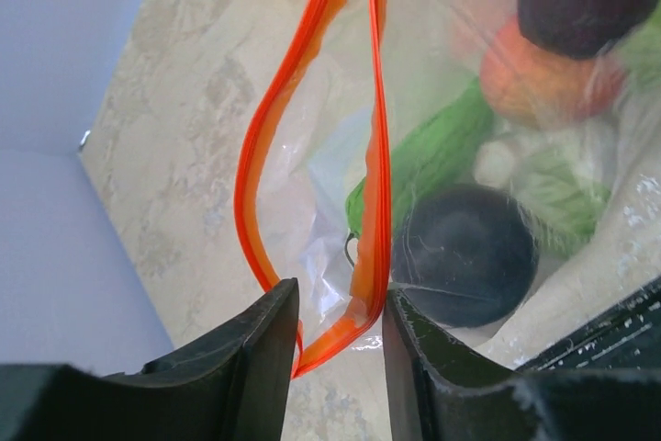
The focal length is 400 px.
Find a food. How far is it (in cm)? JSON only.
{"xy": [547, 91], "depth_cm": 29.7}
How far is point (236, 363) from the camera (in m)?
0.08
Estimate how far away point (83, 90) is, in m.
0.68
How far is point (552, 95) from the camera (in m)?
0.30
